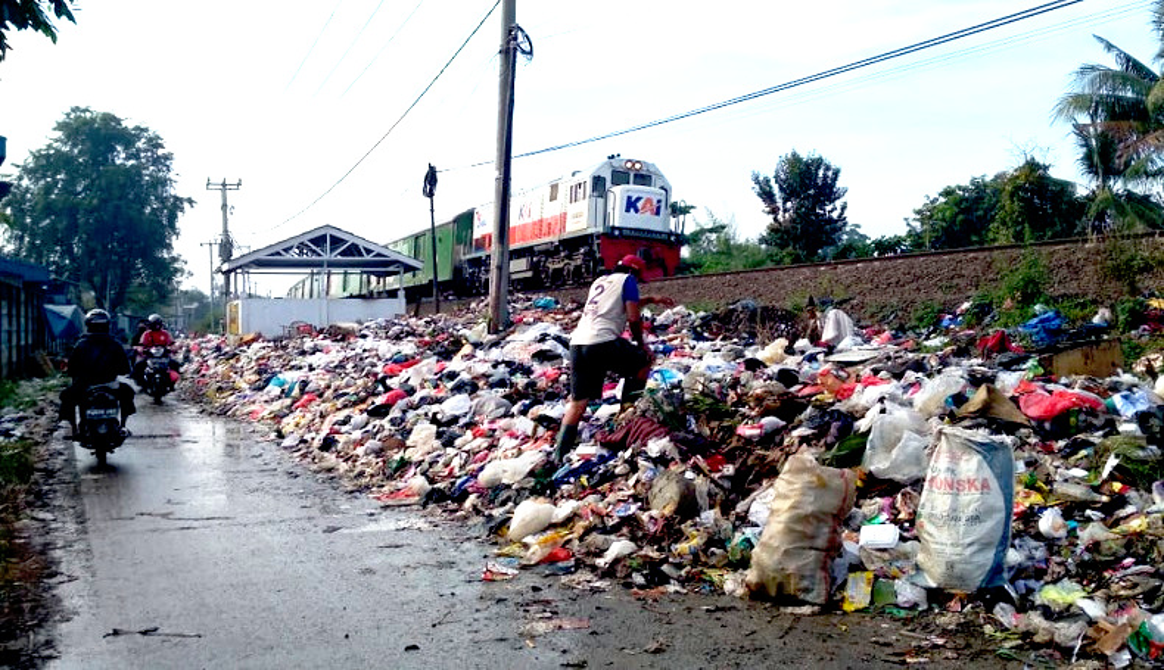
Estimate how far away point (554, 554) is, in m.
5.447
